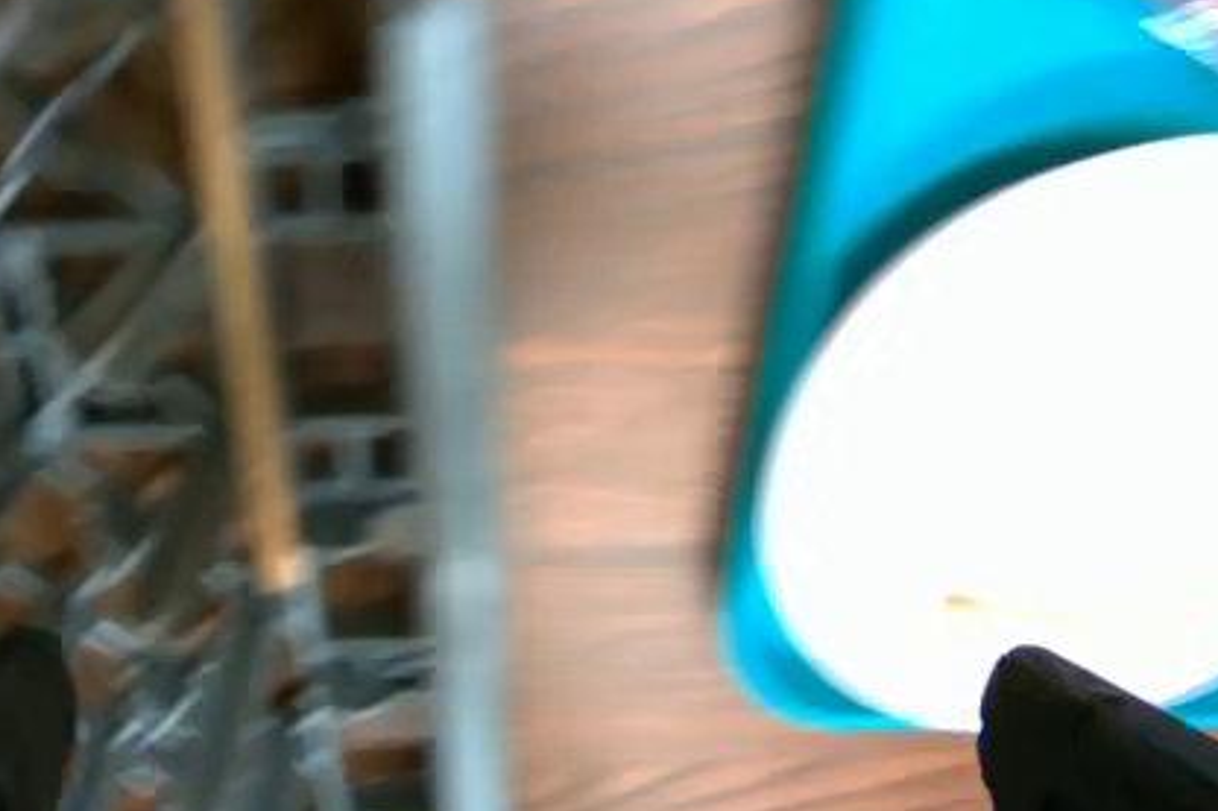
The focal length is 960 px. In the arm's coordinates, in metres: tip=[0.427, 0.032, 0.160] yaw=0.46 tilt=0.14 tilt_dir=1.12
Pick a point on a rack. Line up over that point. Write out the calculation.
Rack: pixel (434, 256)
Spot straight below the gripper: (486, 430)
Error right in the image ~ -0.007 m
Error up in the image ~ 0.029 m
Image right, in the arm's axes = (cos(yaw), sin(yaw)) = (cos(0.46), sin(0.46)) = (0.896, 0.444)
Image up, in the arm's axes = (-sin(yaw), cos(yaw)) = (-0.444, 0.896)
Move = error right * image right + error up * image up = -0.007 * (0.896, 0.444) + 0.029 * (-0.444, 0.896) = (-0.019, 0.023) m
Target = tip + move = (0.427, 0.032) + (-0.019, 0.023) = (0.408, 0.055) m
Length of the move = sqrt((-0.019)**2 + 0.023**2) = 0.030 m
Already lined up (within 0.02 m)? 0.030 >= 0.02, so no
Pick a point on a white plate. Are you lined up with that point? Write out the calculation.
White plate: pixel (1116, 428)
Spot straight below the gripper: (486, 430)
Error right in the image ~ 0.188 m
Error up in the image ~ -0.054 m
Image right, in the arm's axes = (cos(yaw), sin(yaw)) = (cos(0.46), sin(0.46)) = (0.896, 0.444)
Image up, in the arm's axes = (-sin(yaw), cos(yaw)) = (-0.444, 0.896)
Move = error right * image right + error up * image up = 0.188 * (0.896, 0.444) + (-0.054) * (-0.444, 0.896) = (0.192, 0.035) m
Target = tip + move = (0.427, 0.032) + (0.192, 0.035) = (0.619, 0.067) m
Length of the move = sqrt(0.192**2 + 0.035**2) = 0.195 m
Lined up (within 0.02 m)? 0.195 >= 0.02, so no
